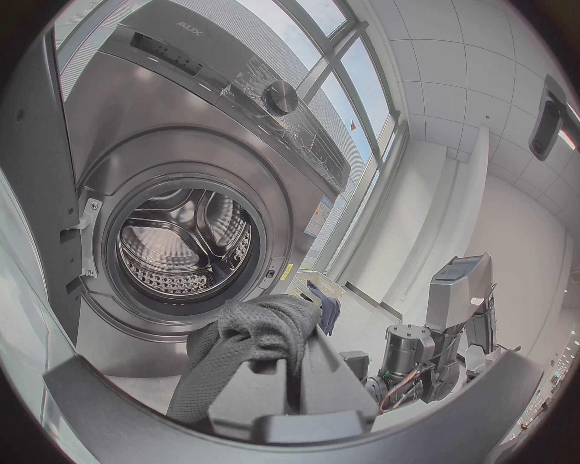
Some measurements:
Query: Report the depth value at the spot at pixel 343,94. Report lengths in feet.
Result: Approximately 3.9 feet.
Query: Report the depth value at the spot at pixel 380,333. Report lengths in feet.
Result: Approximately 4.2 feet.
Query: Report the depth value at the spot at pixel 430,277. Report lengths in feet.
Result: Approximately 5.6 feet.
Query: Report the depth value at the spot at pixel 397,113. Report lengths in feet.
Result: Approximately 5.6 feet.
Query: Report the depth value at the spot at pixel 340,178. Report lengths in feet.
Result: Approximately 1.3 feet.
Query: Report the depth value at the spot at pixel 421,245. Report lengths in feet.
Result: Approximately 6.1 feet.
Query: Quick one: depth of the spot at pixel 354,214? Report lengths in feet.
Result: Approximately 6.6 feet.
